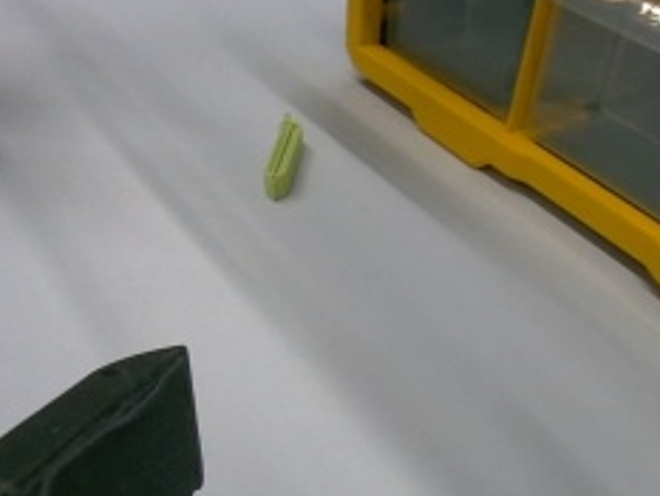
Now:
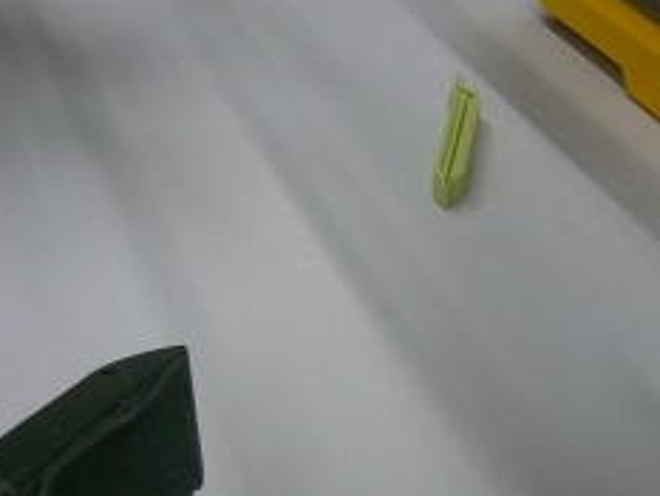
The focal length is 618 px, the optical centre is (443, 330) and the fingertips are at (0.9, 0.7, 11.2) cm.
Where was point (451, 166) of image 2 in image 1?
[278, 169]
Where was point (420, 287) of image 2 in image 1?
[263, 257]
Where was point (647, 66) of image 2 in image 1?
[429, 108]
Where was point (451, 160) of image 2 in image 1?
[278, 165]
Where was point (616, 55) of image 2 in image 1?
[408, 101]
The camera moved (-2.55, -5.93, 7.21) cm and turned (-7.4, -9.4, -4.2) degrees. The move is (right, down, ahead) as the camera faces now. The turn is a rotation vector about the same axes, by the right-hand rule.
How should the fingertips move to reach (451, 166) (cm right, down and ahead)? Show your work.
Match in image 1: (278, 169)
Lens distortion: small
Without the rotation = (278, 169) rotated by (7.4, 9.4, 4.2) degrees = (393, 78)
Parallax in y = 78 - 166 = -88 px
Pixels from centre = 78 - 330 = -252 px
Depth = (focal length · move down - pixels from centre · move ahead) / parallax = (618 · (-5.93) - (-252) · 7.21) / (-88) = (-3664.74 - (-1816.92)) / (-88) = -1847.82 / (-88) = 21.0 cm
Right of the camera = (x - centre x) · depth / focal length = (451 - 443) · 21.0 / 618 = 0.3 cm
Down from the camera = (y - centre y) · depth / focal length = (166 - 330) · 21.0 / 618 = -5.6 cm
From the fingertips = (right, down, depth) - fingertips = (0.3, -5.6, 21.0) - (0.9, 0.7, 11.2) = (-0.6, -6.3, 9.8) cm
Between the fingers? no
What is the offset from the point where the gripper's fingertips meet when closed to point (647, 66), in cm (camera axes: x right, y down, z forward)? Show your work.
Match in image 1: (429, 108)
Lens distortion: small
Without the rotation = (429, 108) rotated by (7.4, 9.4, 4.2) degrees = (554, 13)
Parallax in x = 554 - 647 = -93 px
Pixels from centre = 554 - 443 = 111 px
Depth = (focal length · move right - pixels from centre · move ahead) / parallax = (618 · (-2.55) - 111 · 7.21) / (-93) = (-1575.9 - 800.31) / (-93) = -2376.21 / (-93) = 25.6 cm
Right of the camera = (x - centre x) · depth / focal length = (647 - 443) · 25.6 / 618 = 8.5 cm
Down from the camera = (y - centre y) · depth / focal length = (66 - 330) · 25.6 / 618 = -10.9 cm
From the fingertips = (right, down, depth) - fingertips = (8.5, -10.9, 25.6) - (0.9, 0.7, 11.2) = (7.6, -11.6, 14.4) cm
Between the fingers? no
